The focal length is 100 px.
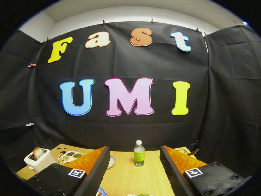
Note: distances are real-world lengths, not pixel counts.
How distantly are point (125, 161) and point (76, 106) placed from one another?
61.4 cm

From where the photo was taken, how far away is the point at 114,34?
0.78m

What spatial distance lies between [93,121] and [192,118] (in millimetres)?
836

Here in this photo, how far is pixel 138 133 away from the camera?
2.521ft

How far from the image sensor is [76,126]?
77.5 centimetres

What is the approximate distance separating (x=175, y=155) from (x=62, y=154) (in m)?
0.89

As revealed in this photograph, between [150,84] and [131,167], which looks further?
[150,84]

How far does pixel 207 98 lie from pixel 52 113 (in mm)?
1477

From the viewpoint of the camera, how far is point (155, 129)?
2.527ft

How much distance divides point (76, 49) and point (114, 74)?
1.661 feet

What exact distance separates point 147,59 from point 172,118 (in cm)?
59.0

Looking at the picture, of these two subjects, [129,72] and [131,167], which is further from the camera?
[129,72]

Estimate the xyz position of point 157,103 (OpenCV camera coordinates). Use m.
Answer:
(0.205, 0.048, 0.774)

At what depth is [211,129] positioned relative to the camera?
69.1 centimetres

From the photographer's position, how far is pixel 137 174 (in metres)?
0.43

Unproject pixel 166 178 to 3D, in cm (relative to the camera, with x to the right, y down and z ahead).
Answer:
(17.9, 47.9, 35.4)

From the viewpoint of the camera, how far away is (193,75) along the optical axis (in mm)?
778

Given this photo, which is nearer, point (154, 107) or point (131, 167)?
point (131, 167)

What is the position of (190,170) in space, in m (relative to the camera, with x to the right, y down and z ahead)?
(0.050, 0.068, 0.054)

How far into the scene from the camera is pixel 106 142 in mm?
768

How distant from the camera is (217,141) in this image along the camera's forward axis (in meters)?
0.60
